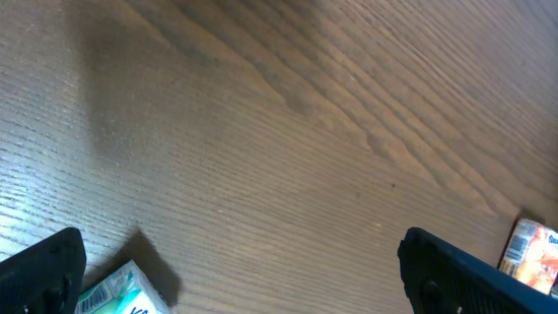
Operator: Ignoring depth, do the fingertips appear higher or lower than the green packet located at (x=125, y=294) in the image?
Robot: Higher
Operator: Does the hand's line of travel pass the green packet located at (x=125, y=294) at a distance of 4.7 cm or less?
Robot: Nope
